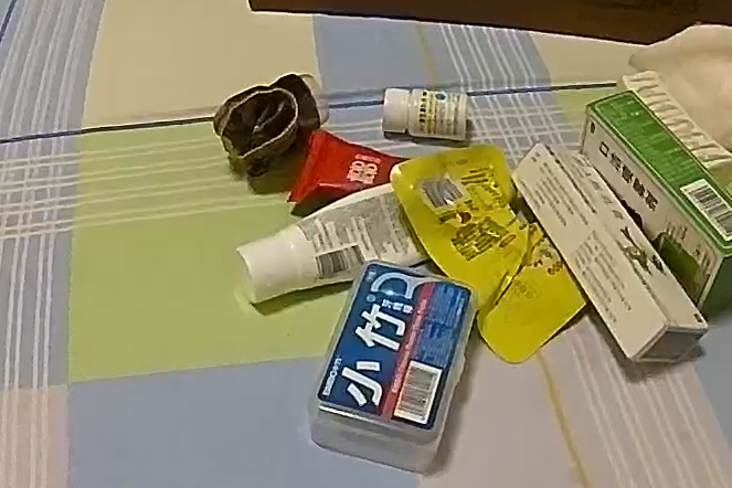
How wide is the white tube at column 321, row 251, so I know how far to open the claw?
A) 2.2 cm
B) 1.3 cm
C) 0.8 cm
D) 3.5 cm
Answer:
D)
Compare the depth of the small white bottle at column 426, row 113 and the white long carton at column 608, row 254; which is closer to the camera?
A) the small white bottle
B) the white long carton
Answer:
B)
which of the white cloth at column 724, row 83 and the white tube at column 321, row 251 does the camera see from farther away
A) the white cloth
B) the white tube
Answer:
A)
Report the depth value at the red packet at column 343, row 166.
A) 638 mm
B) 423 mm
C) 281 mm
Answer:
B)
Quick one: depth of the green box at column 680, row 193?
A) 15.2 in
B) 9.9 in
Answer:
A)
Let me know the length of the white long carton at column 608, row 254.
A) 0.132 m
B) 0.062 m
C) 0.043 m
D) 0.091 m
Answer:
A)
